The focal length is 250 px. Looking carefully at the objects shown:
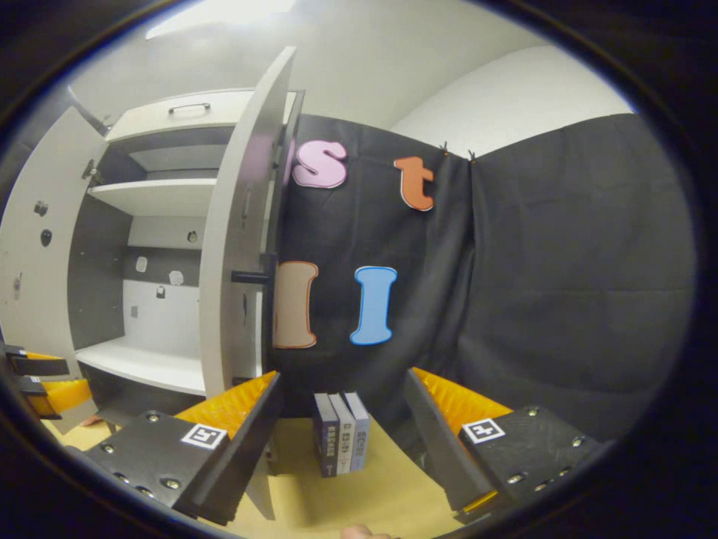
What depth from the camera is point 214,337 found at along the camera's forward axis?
13.0 cm

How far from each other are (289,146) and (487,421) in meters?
0.493

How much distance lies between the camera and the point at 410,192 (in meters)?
0.828

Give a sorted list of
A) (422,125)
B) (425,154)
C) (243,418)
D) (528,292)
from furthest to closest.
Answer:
(422,125)
(425,154)
(528,292)
(243,418)

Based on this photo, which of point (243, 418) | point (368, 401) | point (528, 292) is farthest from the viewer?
point (368, 401)

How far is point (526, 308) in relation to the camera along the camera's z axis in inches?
23.76

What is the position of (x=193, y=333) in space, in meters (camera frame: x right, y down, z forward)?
(-0.463, 0.204, 0.532)

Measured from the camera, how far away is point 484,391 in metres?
0.643

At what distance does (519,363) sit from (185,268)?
1.041m

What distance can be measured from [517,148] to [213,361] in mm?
1086

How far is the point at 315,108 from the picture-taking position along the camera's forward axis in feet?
4.879

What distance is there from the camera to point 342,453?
1.304 feet

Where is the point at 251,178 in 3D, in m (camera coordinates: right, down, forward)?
(-0.099, -0.098, 0.194)

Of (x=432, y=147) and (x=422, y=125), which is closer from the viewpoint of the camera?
(x=432, y=147)

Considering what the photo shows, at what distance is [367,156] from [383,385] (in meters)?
0.952

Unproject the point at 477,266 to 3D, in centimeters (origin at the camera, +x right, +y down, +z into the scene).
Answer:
(44.4, -1.6, 81.6)

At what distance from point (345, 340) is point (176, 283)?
55.9 cm

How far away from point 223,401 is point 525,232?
0.867 m

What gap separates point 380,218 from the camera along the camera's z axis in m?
0.786

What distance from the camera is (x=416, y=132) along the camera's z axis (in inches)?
57.02

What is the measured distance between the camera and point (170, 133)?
0.327 m

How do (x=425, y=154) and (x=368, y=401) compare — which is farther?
(x=425, y=154)
